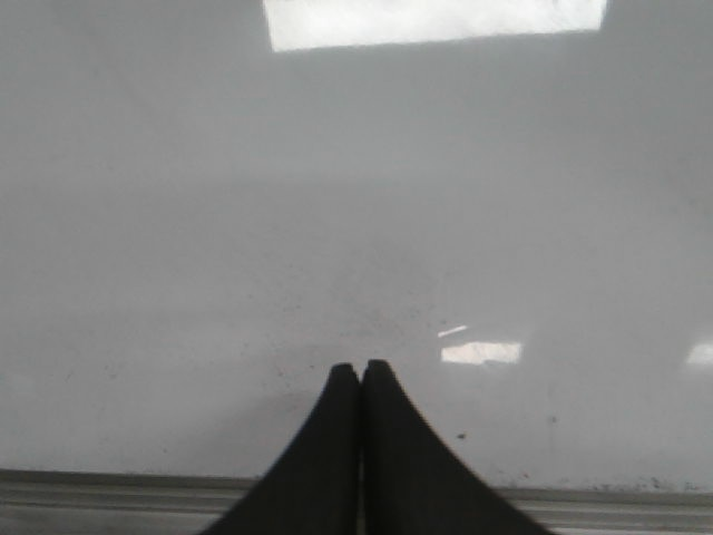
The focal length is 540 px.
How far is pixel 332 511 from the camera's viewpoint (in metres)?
0.06

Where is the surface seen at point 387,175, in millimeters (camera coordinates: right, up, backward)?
(7, 23, -154)

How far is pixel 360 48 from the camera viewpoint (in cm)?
15.8

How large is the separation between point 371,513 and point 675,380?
9.5 centimetres

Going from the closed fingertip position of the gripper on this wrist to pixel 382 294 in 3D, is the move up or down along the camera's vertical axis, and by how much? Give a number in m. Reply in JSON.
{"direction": "up", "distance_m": 0.021}

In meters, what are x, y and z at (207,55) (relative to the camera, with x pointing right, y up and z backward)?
(-0.045, 0.058, -0.160)

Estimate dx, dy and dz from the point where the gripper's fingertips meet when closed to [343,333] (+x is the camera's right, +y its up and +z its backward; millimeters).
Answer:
(-5, 10, -33)

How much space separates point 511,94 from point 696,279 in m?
0.07

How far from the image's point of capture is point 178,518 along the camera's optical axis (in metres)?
0.14

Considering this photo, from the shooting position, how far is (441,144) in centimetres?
15.4

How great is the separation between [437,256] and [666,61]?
0.08 m

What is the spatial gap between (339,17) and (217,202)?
0.06 m

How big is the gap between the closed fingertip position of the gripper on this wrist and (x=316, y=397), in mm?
36

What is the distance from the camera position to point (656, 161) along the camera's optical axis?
5.94 inches

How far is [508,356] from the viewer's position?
147mm

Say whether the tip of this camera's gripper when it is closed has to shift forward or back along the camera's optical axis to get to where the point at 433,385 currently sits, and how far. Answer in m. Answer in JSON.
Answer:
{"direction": "forward", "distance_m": 0.030}

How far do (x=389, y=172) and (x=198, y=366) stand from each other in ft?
0.25

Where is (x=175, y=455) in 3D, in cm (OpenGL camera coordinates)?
(-5.0, -5.4, -14.9)

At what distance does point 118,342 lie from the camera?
15.4cm

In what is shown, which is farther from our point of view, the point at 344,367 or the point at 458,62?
the point at 458,62

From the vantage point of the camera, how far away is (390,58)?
0.516 ft

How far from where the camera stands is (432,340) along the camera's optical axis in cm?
14.9

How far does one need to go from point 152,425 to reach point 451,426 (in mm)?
82
